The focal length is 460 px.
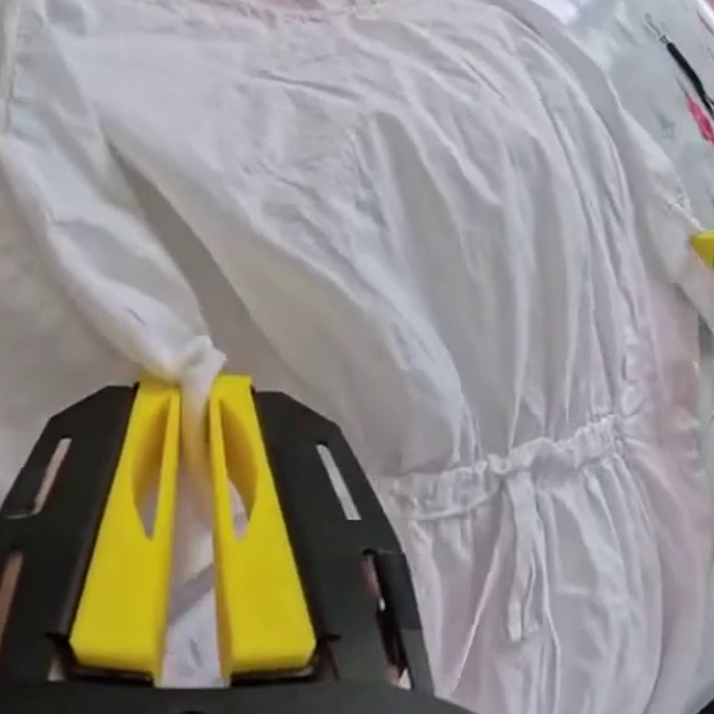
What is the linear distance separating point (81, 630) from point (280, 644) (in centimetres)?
3.0

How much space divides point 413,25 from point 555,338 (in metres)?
0.259

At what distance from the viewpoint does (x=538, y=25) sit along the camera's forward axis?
1.379 feet

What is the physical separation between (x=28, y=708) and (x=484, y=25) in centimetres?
50.8

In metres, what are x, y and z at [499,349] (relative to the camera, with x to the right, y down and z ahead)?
(0.089, -0.005, 0.292)

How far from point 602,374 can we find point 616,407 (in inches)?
1.12

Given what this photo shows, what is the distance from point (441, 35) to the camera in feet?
1.099

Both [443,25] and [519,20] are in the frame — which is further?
[519,20]

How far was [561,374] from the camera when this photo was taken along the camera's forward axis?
1.025 ft

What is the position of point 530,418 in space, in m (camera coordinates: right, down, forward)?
(0.114, 0.038, 0.297)

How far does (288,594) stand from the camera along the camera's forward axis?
0.069 metres

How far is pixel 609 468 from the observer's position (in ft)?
1.072

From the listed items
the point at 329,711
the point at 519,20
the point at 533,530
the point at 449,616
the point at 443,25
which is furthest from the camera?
the point at 519,20

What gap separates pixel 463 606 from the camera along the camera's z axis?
250 millimetres

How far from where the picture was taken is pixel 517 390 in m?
0.293

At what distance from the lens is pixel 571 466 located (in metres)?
0.310

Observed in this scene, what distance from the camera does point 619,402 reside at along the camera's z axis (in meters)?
0.342

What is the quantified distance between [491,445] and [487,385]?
0.115ft

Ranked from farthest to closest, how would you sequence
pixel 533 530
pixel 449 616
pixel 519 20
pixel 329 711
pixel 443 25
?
pixel 519 20 → pixel 443 25 → pixel 533 530 → pixel 449 616 → pixel 329 711

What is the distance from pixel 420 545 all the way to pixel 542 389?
0.130 metres

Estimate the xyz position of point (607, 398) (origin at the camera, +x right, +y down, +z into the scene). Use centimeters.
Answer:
(19.3, 2.9, 33.7)

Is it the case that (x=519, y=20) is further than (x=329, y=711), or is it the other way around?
(x=519, y=20)

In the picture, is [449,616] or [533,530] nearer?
[449,616]
